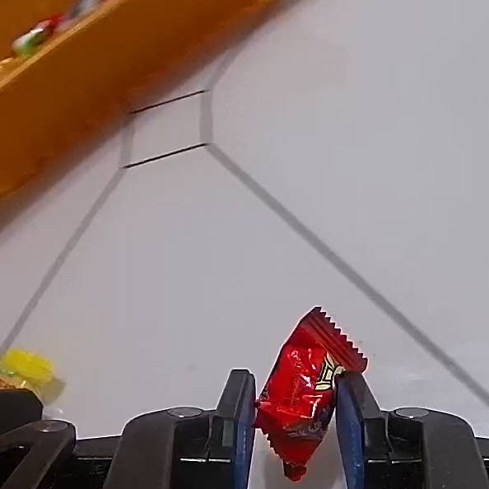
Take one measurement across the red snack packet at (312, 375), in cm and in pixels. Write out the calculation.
Actual span ≈ 3.3 cm
Endpoints: (271, 447), (339, 330)
Span in the image = √((339 - 271)² + (447 - 330)²) = 135 px
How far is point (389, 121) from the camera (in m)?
0.273
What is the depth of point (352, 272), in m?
0.228
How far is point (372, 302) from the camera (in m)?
0.218
